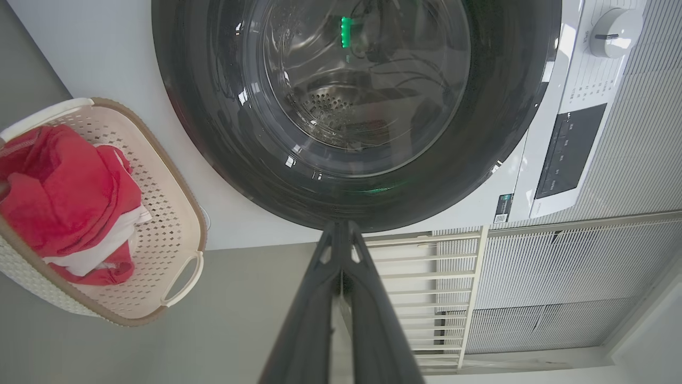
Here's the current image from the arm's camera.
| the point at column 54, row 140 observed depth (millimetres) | 299 |
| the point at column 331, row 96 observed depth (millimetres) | 415 |
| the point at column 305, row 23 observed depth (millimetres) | 370 |
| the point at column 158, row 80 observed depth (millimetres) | 375 |
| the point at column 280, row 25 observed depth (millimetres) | 364 |
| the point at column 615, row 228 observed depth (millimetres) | 1486 |
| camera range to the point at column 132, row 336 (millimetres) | 460 |
